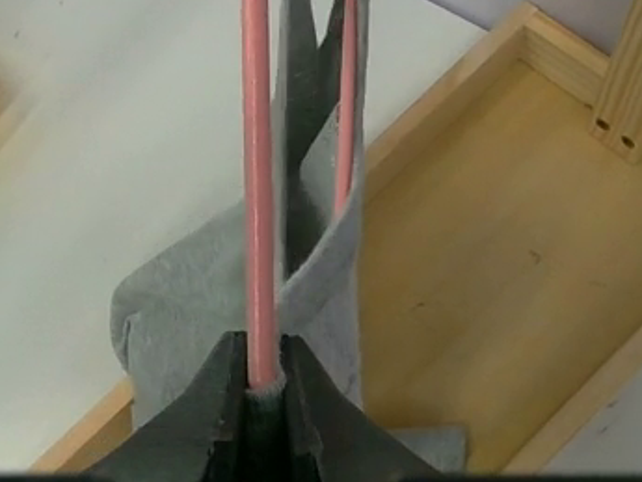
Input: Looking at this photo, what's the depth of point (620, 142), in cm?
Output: About 55.2 cm
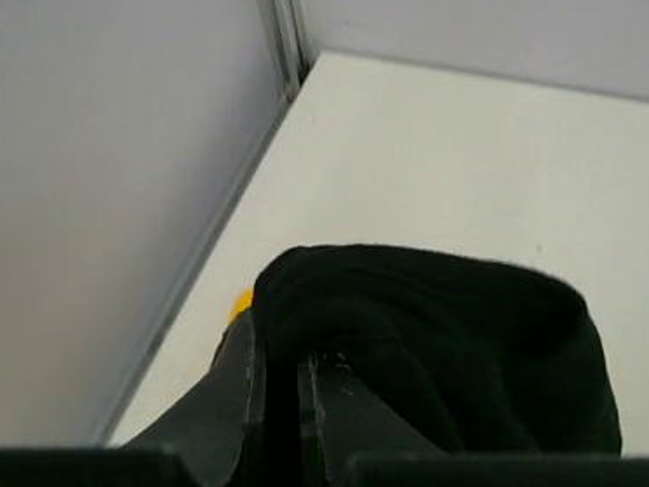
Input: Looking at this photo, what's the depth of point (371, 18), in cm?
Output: About 66.5 cm
